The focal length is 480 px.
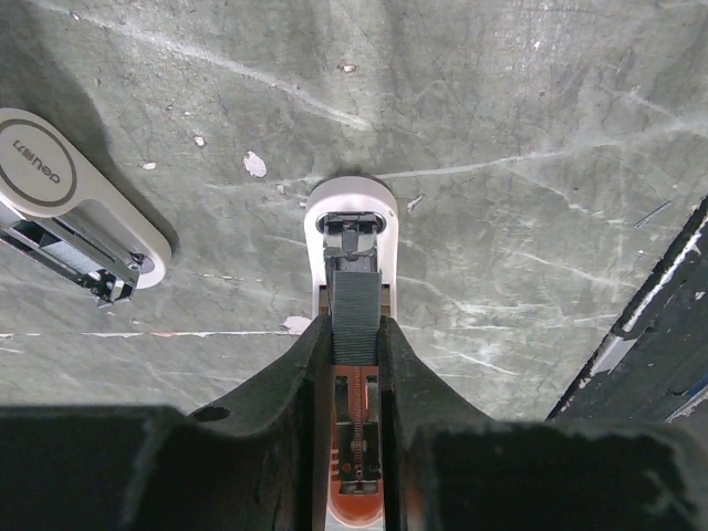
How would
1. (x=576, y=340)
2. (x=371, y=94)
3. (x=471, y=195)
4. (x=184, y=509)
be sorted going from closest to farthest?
(x=184, y=509) → (x=371, y=94) → (x=471, y=195) → (x=576, y=340)

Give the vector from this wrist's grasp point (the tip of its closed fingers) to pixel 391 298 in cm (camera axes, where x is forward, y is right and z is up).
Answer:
(1.5, 1.1, 0.7)

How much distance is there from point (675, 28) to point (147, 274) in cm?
15.6

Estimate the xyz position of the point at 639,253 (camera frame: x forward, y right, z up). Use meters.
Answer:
(0.159, 0.099, 0.004)

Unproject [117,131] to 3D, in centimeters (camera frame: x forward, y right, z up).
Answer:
(12.5, -6.0, 3.4)

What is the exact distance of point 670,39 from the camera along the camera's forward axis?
0.340 feet

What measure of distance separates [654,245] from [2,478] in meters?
0.177

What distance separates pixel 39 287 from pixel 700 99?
0.701ft

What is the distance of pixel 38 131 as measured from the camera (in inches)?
4.63

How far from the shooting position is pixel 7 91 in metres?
0.117

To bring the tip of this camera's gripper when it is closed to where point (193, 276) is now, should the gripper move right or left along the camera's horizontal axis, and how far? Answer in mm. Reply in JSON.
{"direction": "left", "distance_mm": 57}

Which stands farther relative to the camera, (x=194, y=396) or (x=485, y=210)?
(x=194, y=396)

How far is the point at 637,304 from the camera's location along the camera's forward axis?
0.595ft

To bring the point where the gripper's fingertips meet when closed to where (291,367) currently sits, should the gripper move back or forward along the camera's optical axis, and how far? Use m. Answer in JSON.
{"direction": "back", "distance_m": 0.049}

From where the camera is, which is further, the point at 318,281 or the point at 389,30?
the point at 318,281

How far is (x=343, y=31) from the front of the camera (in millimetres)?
104

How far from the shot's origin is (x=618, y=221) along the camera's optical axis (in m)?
0.147

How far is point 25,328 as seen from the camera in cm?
19.4

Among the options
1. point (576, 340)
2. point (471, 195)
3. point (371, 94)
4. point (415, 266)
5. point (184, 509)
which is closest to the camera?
point (184, 509)

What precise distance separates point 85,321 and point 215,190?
9.3 centimetres

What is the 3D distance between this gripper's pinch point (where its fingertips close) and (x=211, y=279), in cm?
5.7

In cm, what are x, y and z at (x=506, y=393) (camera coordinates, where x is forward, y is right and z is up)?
(24.0, 7.8, -6.5)

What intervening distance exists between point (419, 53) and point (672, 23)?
0.056 metres

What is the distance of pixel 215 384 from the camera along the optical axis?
0.231 metres

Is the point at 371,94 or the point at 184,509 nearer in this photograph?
the point at 184,509

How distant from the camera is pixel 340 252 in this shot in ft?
0.454

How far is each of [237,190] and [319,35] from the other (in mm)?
52
